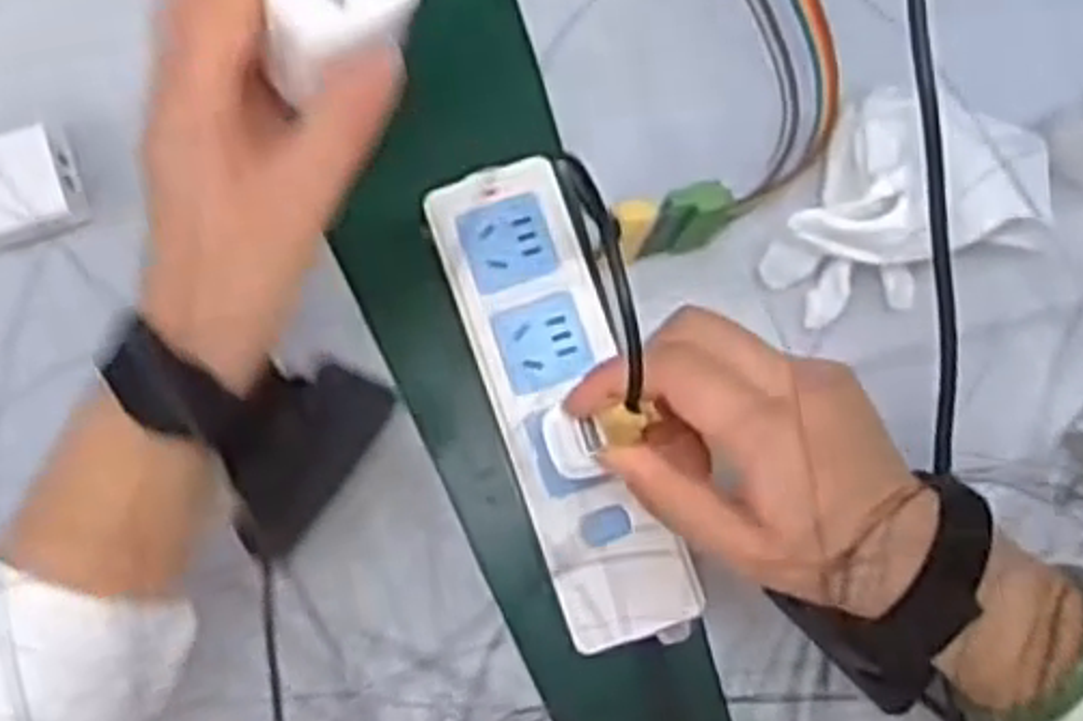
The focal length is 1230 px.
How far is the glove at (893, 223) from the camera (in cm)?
48.6
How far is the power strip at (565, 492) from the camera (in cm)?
48.8
